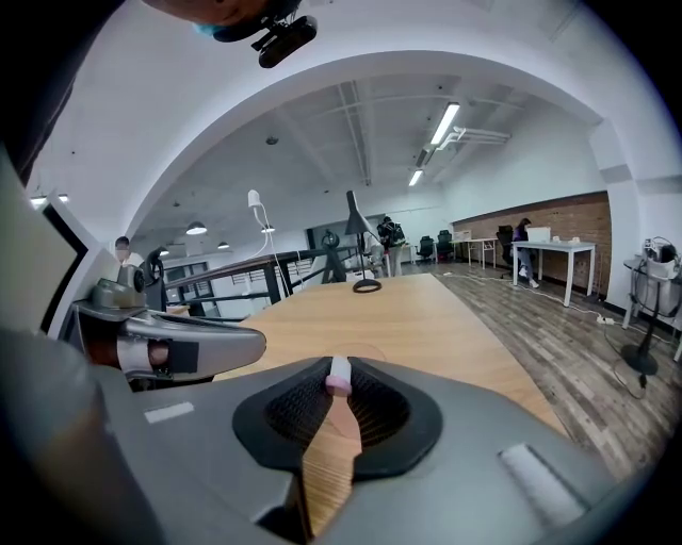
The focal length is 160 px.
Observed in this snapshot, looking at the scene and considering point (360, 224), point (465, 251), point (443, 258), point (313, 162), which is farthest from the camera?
point (443, 258)

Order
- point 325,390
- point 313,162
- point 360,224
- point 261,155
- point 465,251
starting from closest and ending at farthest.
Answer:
point 325,390 < point 360,224 < point 261,155 < point 313,162 < point 465,251

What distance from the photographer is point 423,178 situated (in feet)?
14.48

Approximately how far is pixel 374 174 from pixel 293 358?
18.216 ft

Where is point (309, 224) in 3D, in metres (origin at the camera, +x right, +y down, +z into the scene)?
(-1.099, -1.803, 5.431)

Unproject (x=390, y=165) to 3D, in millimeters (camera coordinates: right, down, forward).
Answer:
(1447, -3221, 4066)

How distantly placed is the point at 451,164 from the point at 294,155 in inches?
162.17

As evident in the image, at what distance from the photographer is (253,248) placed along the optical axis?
5.21m

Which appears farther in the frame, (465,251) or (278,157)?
(465,251)

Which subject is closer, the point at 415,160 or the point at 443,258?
the point at 415,160

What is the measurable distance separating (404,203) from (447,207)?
149.7 cm

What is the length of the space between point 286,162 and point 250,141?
1058mm

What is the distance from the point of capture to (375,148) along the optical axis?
3.24 meters

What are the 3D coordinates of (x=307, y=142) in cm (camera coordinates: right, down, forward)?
(-68.2, -271.9, 269.2)

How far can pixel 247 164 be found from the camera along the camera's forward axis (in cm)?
285.8

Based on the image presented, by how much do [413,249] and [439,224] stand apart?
128.4cm

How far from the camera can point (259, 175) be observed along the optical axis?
339.7cm

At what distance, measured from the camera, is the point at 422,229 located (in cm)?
516.4

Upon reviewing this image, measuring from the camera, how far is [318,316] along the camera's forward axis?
0.54 meters

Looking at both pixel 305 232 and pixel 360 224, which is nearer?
pixel 360 224

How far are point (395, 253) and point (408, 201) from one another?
8.875 ft

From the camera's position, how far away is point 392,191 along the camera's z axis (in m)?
5.12

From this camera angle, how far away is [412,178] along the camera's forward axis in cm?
398.7
